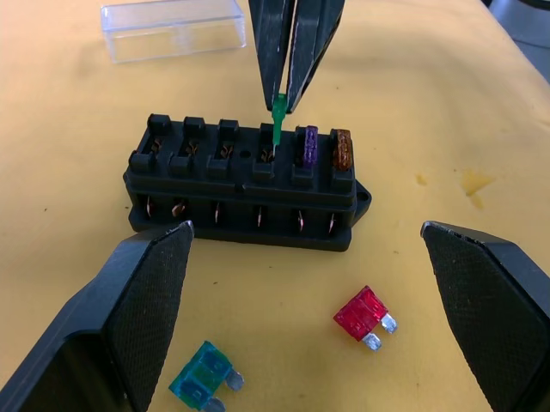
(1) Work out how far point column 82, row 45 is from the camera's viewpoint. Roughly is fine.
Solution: 10 in.
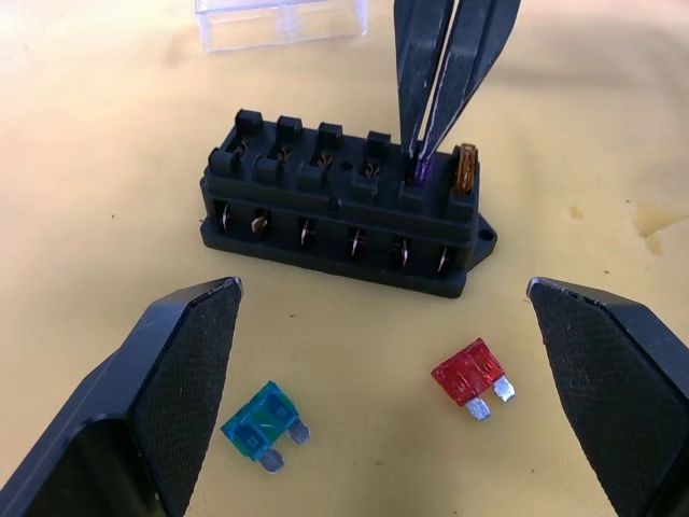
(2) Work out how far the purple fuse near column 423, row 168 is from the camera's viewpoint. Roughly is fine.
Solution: 5 in.
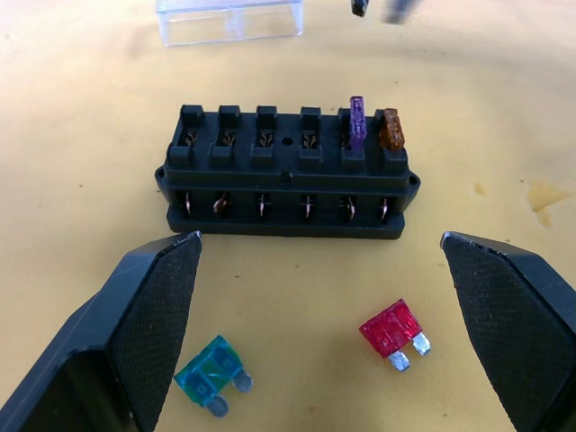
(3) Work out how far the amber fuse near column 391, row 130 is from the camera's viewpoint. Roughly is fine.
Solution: 5 in.
